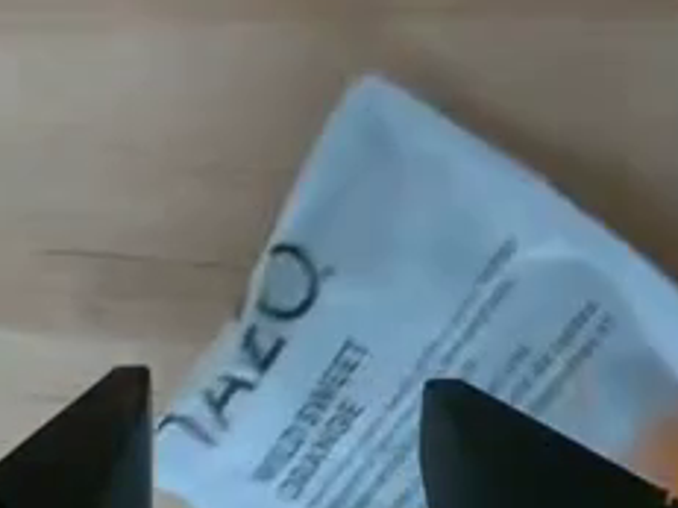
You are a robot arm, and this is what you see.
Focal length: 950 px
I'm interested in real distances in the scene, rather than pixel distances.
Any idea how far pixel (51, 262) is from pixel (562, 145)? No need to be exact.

8 cm.

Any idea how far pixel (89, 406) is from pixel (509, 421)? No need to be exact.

4 cm.

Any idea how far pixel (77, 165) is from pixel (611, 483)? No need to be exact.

10 cm.

